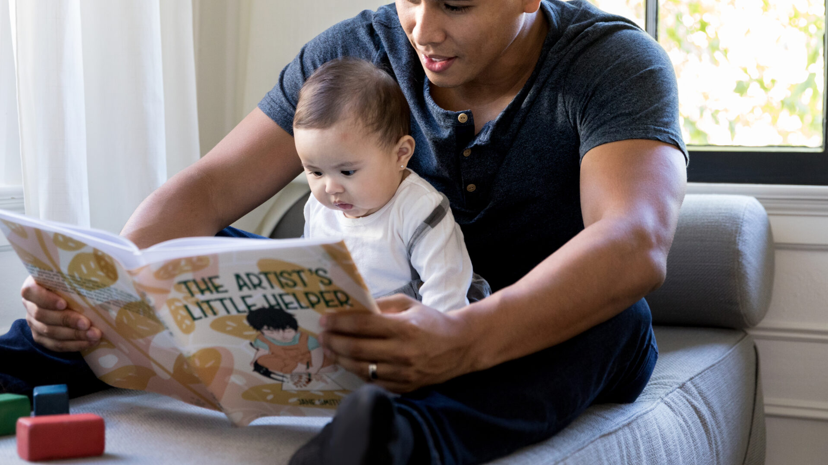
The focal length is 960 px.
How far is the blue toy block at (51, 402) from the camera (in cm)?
109.7
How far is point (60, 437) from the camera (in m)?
1.016
